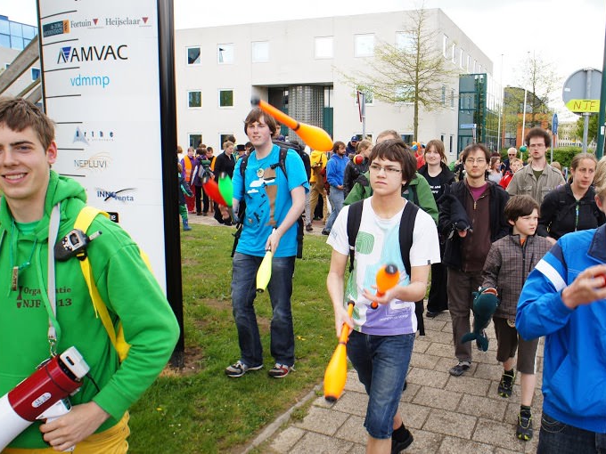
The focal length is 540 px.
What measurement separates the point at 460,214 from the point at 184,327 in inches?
127

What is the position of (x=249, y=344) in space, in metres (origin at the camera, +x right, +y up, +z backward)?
(-0.47, -1.04, -4.80)

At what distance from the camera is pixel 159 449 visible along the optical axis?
12.0 feet

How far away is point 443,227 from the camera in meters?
5.11

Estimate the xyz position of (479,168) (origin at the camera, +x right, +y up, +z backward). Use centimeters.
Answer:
(164, 54, -496)

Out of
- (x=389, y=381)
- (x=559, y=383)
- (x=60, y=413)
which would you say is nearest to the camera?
(x=60, y=413)

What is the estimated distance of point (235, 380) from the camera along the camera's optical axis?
4.68 m

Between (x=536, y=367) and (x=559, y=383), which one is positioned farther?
(x=536, y=367)

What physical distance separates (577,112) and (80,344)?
1025cm

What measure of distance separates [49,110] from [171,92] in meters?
1.03

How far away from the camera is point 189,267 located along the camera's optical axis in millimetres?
9024

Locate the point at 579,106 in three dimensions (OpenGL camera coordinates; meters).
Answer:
(5.14, 2.25, -9.80)

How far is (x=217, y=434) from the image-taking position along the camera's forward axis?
3.85 metres

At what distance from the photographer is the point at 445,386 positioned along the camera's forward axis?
4.76 m

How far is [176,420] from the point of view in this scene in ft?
13.2

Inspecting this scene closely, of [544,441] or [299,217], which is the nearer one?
[544,441]

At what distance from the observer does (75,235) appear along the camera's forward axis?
1913 millimetres

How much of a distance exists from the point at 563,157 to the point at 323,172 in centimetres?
2477

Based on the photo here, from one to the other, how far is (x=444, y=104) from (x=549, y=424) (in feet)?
116

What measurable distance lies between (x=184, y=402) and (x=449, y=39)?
3858 cm

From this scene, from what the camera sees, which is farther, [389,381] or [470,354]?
[470,354]

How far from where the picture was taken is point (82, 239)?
6.25 ft

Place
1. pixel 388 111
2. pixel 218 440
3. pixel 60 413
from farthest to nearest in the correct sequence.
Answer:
pixel 388 111
pixel 218 440
pixel 60 413
